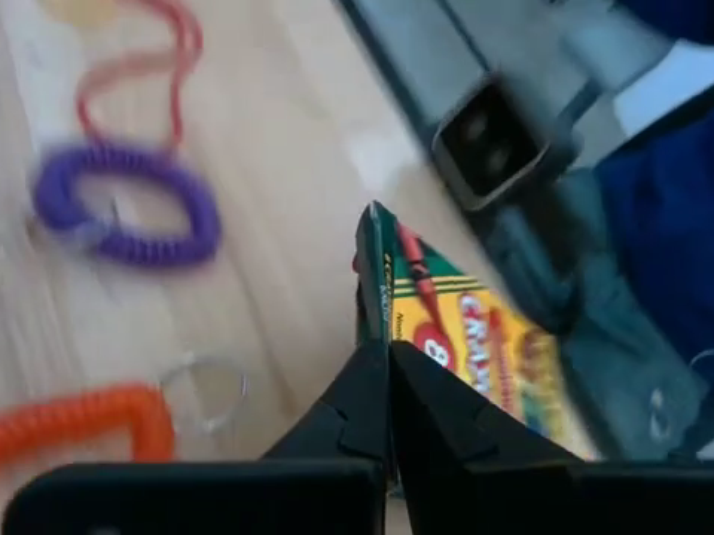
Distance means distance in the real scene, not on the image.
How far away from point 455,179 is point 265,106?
8.9cm

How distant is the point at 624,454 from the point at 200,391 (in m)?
0.174

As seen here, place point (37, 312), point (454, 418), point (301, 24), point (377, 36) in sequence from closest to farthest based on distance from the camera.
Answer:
point (454, 418) < point (37, 312) < point (301, 24) < point (377, 36)

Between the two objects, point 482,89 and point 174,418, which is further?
point 482,89

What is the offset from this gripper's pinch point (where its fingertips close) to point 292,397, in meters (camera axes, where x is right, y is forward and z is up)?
(-0.026, 0.036, -0.019)

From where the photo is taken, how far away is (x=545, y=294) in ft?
0.716

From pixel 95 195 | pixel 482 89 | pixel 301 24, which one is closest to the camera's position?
pixel 95 195

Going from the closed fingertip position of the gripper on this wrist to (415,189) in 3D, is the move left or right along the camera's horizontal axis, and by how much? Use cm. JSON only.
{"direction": "right", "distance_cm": 2.1}

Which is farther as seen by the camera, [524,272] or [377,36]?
[377,36]

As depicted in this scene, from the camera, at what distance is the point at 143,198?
0.152 m

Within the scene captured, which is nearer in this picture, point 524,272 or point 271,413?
point 271,413

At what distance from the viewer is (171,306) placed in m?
0.141

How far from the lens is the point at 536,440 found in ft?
0.209

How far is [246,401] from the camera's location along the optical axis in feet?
0.453

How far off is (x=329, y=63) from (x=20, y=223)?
0.159 meters

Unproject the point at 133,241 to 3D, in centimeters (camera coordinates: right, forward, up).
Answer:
(-6.5, 13.8, 0.8)

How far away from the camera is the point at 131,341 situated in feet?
0.430

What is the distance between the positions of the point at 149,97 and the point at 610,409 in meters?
0.226

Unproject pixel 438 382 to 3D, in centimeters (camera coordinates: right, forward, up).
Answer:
(1.4, 8.3, -2.0)

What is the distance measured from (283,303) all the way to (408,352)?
2.80 inches

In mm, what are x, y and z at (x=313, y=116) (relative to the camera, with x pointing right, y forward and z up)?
(-20, 212, 66)

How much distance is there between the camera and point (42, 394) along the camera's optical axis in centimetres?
11.5

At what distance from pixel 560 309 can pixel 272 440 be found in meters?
0.143

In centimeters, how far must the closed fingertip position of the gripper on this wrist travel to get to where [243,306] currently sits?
6.0

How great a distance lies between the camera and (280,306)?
0.158 m

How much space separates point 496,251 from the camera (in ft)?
0.725

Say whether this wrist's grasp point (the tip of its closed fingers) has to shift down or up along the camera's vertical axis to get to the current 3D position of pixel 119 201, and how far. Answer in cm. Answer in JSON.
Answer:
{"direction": "up", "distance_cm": 4.1}
